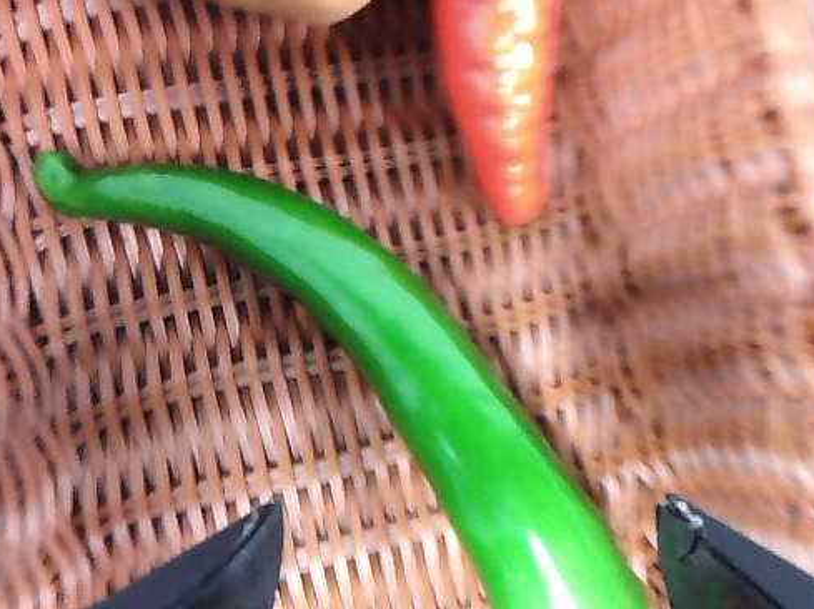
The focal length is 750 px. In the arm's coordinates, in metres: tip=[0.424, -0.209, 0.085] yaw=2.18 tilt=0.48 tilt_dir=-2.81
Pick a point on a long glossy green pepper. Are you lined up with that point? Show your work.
Long glossy green pepper: pixel (413, 371)
Going straight down, the gripper lands at: (458, 532)
Gap right in the picture ≈ -0.009 m
Gap up in the picture ≈ 0.032 m
Picture right, in the arm's axes = (cos(yaw), sin(yaw)) = (cos(2.18), sin(2.18)) = (-0.572, 0.820)
Picture up, in the arm's axes = (-sin(yaw), cos(yaw)) = (-0.820, -0.572)
Move = gap right × picture right + gap up × picture up = -0.009 × (-0.572, 0.820) + 0.032 × (-0.820, -0.572) = (-0.021, -0.026) m
Goal = tip + move = (0.424, -0.209) + (-0.021, -0.026) = (0.403, -0.235) m
Distance to move = √((-0.021)² + (-0.026)²) = 0.033 m
Lined up (within 0.02 m)? 0.033 ≥ 0.02, so no
